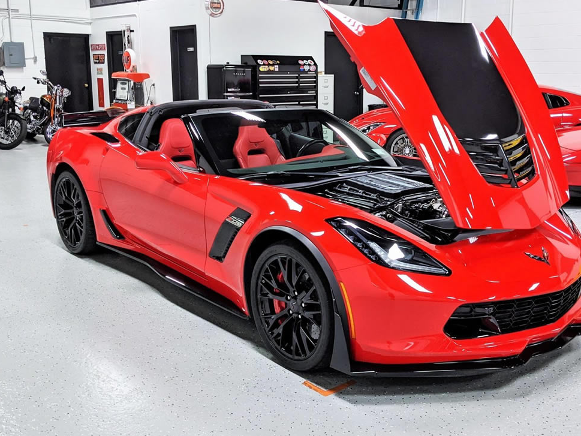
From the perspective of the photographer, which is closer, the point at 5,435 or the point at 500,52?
the point at 5,435

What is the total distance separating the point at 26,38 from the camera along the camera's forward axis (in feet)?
39.8

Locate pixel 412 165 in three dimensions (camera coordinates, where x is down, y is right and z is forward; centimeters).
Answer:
(-32, 74, 370)

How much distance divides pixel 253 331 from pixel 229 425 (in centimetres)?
85

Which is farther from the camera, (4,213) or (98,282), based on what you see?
(4,213)

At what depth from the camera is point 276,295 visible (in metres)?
2.65

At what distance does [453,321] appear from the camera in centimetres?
229

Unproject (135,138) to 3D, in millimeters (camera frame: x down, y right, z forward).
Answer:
(-487, -950, 3840)

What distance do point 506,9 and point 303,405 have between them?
33.5 ft

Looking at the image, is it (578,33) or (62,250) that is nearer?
(62,250)

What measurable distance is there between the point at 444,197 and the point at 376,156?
1.12 m

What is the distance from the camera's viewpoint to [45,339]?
3.09 metres

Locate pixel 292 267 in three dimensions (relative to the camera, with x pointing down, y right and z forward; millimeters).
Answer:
(206, 9, 2560)

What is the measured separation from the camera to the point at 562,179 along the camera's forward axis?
2868 mm

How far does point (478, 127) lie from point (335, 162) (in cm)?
90

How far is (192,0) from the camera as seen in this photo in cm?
992

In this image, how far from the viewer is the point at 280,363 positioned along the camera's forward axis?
272 centimetres

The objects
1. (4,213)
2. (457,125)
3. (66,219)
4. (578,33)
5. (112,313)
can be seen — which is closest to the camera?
(457,125)

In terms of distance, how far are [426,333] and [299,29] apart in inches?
371

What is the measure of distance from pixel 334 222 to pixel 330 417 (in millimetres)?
743

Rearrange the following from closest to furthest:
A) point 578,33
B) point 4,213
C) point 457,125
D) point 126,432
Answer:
point 126,432 < point 457,125 < point 4,213 < point 578,33

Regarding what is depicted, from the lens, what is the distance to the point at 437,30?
9.78 ft

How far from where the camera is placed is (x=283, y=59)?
10.5m
